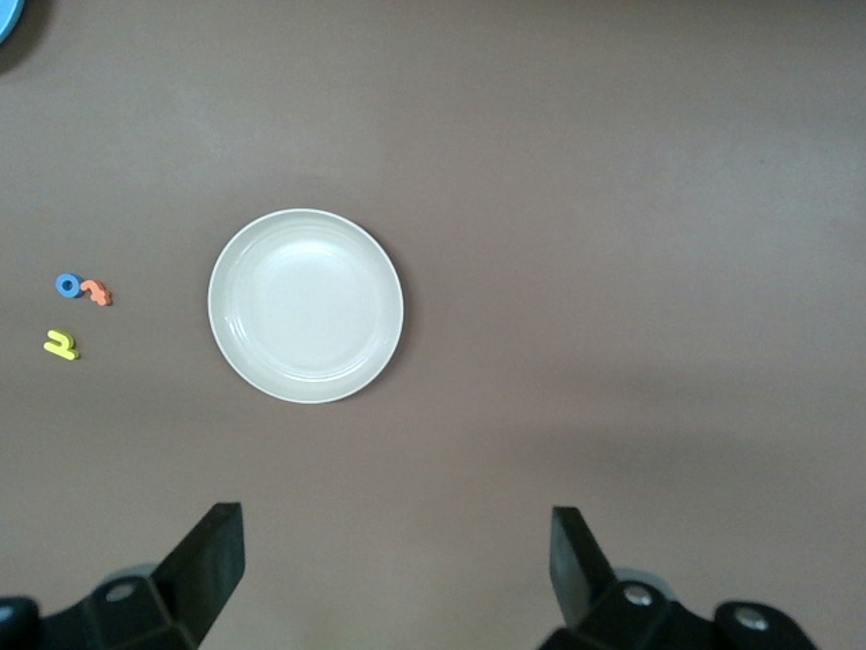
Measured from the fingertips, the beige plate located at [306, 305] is 16.2 inches away.
